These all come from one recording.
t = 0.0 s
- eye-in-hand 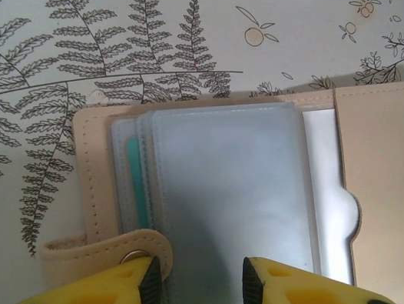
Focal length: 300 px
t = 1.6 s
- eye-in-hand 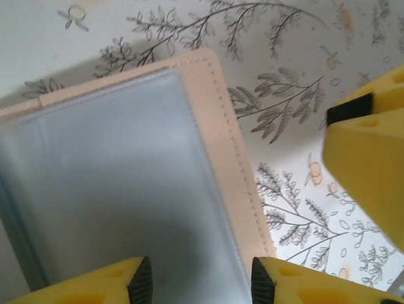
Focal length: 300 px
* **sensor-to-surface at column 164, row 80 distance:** 0.111 m.
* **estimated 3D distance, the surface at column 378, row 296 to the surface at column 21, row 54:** 0.124 m.
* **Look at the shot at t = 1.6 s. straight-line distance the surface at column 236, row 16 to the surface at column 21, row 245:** 0.141 m.
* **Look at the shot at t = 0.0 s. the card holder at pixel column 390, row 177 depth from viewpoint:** 0.131 m.
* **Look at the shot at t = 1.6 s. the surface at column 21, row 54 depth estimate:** 0.100 m.
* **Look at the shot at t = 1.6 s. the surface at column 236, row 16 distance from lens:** 0.157 m.
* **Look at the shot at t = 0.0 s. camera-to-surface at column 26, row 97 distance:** 0.095 m.
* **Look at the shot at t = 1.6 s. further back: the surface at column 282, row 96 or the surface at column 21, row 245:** The surface at column 282, row 96.
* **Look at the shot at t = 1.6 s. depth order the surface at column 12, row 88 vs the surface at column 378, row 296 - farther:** The surface at column 12, row 88.
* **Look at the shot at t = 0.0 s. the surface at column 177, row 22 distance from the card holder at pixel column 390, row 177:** 0.111 m.
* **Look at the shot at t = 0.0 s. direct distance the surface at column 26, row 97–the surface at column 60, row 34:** 0.024 m.
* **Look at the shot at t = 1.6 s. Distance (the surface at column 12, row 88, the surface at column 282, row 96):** 0.130 m.
